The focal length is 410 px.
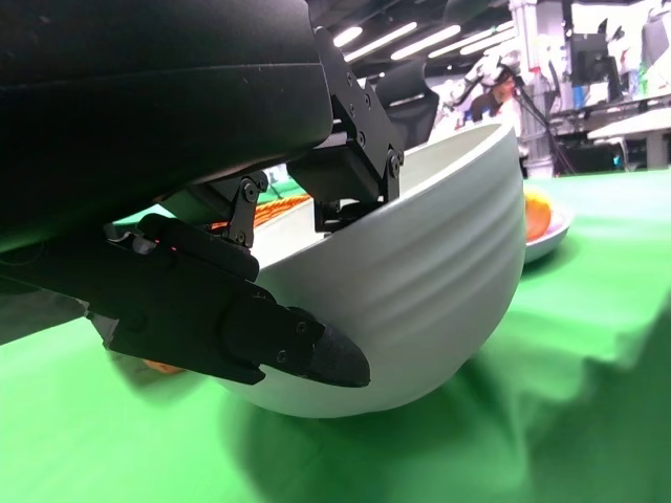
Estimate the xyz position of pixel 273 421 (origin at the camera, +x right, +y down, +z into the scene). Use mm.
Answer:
(-40, 97, 235)

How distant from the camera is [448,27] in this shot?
16.310 feet

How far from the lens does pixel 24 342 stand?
18.61 inches

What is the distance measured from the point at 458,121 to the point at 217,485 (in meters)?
3.009

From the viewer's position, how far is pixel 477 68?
2400 mm

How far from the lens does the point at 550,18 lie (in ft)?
11.848

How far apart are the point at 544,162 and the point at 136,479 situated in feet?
9.545

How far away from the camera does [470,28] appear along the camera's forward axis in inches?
191.07

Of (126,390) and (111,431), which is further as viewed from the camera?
(126,390)

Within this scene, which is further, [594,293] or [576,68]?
[576,68]

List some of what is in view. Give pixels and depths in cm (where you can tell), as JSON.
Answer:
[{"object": "green table", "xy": [566, 347], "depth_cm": 24.1}, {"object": "bowl", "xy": [420, 284]}]

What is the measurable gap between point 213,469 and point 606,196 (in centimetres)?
56.2

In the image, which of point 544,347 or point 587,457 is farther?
point 544,347

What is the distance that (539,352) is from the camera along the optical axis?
0.791 feet

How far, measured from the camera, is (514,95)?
264.6 cm

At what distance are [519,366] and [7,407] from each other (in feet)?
1.251

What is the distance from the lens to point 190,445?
0.229 m

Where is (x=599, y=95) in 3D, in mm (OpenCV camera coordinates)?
(1845, -1130, 2918)
